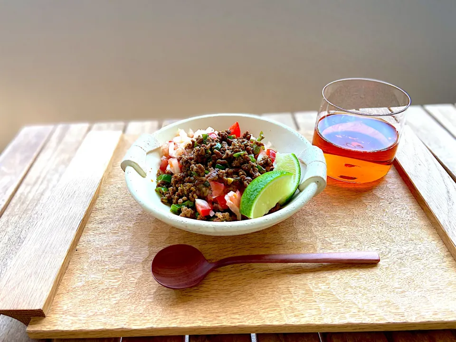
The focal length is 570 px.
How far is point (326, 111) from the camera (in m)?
0.561
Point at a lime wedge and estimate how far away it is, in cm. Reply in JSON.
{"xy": [266, 193], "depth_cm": 47.6}
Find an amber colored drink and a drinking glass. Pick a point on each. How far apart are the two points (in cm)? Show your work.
Amber colored drink: at (356, 146), depth: about 54.0 cm
Drinking glass: at (360, 128), depth: about 55.8 cm
Offset across the image: about 2.0 cm
Depth offset = 55.8 - 54.0 = 1.8 cm
Straight-line distance = sqrt(offset across the image^2 + depth offset^2) = sqrt(2.0^2 + 1.8^2) = 2.7 cm
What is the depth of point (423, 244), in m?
0.496
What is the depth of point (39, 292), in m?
0.451
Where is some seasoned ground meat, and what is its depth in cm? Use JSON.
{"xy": [213, 168], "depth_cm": 50.9}
